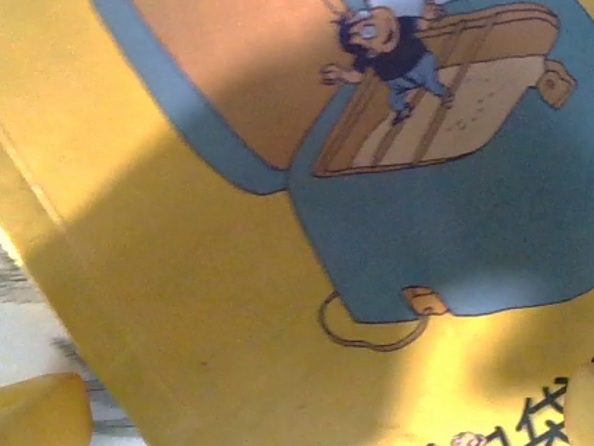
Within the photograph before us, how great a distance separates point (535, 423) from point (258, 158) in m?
0.074

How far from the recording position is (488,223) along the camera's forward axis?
0.311ft

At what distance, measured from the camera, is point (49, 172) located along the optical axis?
82mm

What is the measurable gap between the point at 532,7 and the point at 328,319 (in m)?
0.064

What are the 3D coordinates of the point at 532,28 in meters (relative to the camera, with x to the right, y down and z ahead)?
(0.040, -0.033, 0.089)

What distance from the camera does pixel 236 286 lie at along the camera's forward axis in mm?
90

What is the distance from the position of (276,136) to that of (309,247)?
0.76 inches

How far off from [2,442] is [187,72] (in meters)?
0.058

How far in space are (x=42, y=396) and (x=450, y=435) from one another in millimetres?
72

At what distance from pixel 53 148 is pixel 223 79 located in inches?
1.10

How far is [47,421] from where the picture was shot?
85 millimetres

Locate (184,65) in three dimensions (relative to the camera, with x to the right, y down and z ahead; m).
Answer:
(-0.018, -0.025, 0.084)

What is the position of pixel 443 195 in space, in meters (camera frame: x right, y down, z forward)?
(0.026, -0.005, 0.093)

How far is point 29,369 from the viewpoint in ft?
0.318

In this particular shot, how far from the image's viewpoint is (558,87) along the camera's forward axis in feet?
0.300

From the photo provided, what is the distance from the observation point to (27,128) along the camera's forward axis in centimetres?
8.1

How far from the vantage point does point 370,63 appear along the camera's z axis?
8.7 cm

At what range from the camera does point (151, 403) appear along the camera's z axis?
94mm
